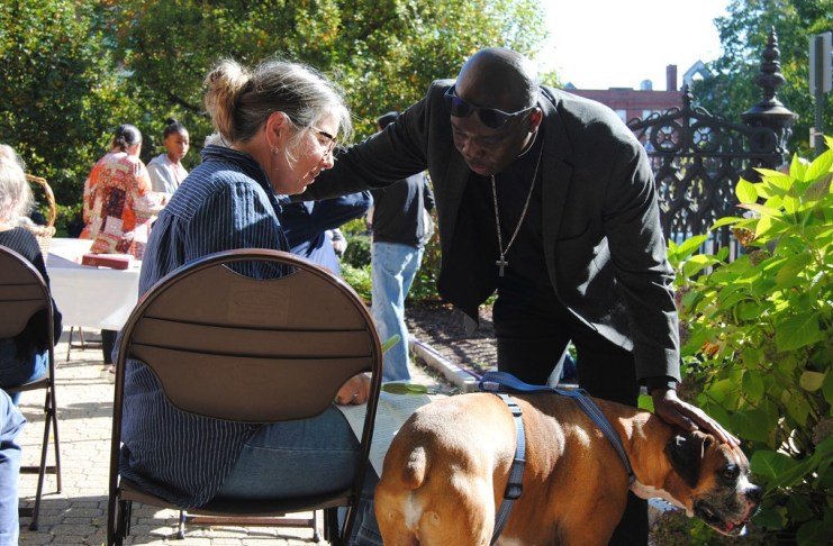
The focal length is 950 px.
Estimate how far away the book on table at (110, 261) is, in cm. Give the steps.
Opposite edges: (82, 259), (130, 262)
Physical size ≈ 34.4 cm
Size in the image = √((130 - 82)² + (262 - 259)²) = 48 px
Depth = focal length × physical size / size in the image = 950 × 34.4 / 48 = 680.8 cm
